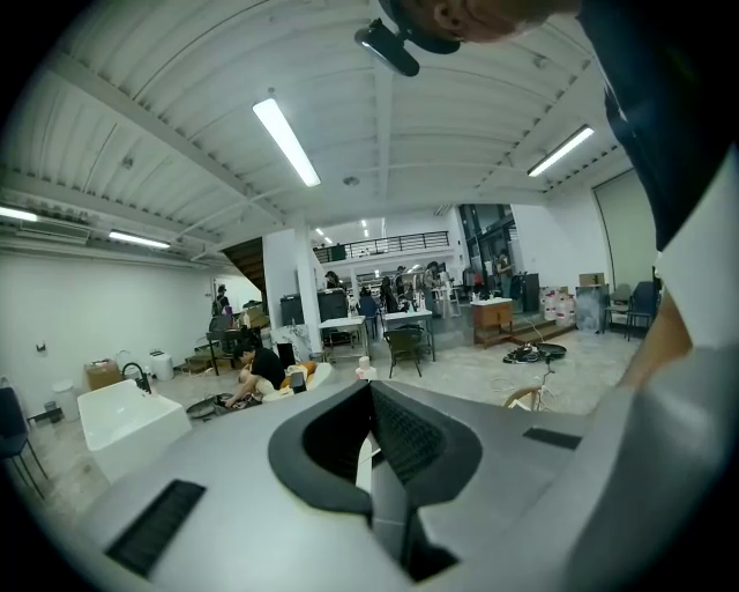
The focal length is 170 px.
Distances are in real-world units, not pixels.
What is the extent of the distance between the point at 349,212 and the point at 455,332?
2.952 m

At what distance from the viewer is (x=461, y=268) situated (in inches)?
176.96

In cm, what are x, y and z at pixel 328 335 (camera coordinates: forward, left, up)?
(318.2, 76.0, -74.2)

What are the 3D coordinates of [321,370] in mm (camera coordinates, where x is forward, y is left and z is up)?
(2103, 609, -953)

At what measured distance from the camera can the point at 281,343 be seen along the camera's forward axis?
2.534m

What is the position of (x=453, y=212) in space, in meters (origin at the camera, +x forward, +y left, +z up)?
(4.379, -2.368, 2.374)

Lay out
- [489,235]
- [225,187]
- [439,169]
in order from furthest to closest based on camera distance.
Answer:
[489,235], [439,169], [225,187]

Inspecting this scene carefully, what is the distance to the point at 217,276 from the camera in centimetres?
395.4

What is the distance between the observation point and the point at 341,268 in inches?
176.65

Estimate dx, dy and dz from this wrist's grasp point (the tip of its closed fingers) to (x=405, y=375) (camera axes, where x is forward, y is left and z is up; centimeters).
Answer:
(220.6, -50.9, -106.0)

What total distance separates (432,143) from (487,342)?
10.437 feet

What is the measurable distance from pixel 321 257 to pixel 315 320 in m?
2.203

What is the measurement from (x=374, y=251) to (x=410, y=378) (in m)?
3.219

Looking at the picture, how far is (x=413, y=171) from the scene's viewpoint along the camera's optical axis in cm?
233.8

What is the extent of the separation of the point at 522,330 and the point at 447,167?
3112 millimetres

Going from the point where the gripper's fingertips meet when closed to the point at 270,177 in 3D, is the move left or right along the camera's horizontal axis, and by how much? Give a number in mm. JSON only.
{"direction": "left", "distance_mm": 1368}

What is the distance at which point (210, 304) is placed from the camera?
368.7 centimetres

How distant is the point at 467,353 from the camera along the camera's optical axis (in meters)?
2.641

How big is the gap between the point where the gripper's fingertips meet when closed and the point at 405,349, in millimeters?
2351

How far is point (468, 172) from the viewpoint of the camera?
2.348 metres

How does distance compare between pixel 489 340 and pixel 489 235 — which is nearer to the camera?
pixel 489 340

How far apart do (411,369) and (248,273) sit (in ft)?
15.285

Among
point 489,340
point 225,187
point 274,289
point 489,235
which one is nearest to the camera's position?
point 225,187

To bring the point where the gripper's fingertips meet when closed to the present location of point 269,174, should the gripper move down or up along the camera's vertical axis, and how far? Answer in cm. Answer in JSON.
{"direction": "up", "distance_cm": 170.2}

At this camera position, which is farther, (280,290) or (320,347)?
(280,290)

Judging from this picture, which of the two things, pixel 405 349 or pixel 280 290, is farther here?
pixel 280 290

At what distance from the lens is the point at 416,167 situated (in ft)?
7.289
